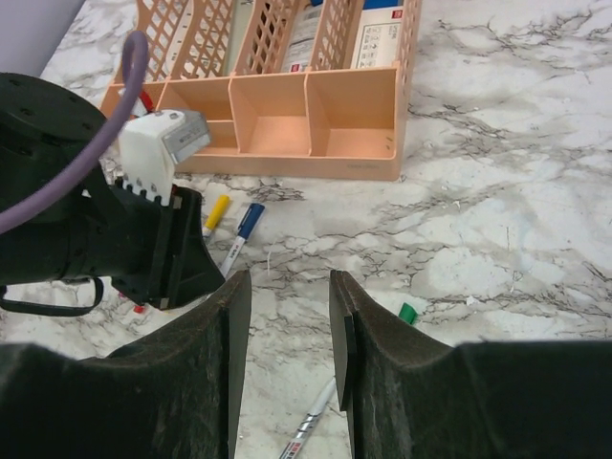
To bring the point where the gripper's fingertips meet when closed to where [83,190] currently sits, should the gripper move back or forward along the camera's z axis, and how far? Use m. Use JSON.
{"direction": "forward", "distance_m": 0.070}

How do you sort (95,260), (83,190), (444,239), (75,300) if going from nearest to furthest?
(83,190) < (95,260) < (444,239) < (75,300)

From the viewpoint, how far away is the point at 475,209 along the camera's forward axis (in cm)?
34.3

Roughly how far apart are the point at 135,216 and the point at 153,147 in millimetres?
53

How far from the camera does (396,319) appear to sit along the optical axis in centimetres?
9.4

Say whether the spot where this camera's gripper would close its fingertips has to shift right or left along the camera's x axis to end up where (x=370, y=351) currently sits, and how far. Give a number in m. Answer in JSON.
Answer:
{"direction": "right", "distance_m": 0.019}

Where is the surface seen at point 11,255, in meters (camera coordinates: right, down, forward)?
(-0.165, 0.014, 0.208)

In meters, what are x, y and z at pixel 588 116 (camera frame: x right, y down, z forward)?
(0.258, -0.106, 0.342)

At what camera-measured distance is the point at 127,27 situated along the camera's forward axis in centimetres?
61.3

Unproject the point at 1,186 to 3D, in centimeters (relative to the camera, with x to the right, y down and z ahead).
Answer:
(-15.2, -2.2, 18.4)

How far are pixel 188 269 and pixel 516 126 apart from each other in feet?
1.096

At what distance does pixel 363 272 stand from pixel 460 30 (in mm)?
297

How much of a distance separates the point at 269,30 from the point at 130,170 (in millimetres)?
264

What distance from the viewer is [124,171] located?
29.2cm

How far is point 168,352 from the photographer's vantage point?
0.234 feet

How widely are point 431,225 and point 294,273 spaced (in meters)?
0.139

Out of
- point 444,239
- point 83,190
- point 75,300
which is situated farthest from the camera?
point 75,300

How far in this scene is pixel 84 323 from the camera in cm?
42.8

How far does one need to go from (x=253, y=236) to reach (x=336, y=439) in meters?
0.207

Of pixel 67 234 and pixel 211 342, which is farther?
pixel 67 234

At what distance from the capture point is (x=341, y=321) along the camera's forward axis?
0.323ft

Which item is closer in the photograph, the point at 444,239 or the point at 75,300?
the point at 444,239

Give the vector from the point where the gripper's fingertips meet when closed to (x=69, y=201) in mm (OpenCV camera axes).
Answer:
(-127, -35, 60)

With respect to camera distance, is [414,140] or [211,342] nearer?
[211,342]

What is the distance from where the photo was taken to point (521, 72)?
1.240 ft

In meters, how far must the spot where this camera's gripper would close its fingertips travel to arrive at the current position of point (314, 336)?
0.212

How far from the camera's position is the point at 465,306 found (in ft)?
1.040
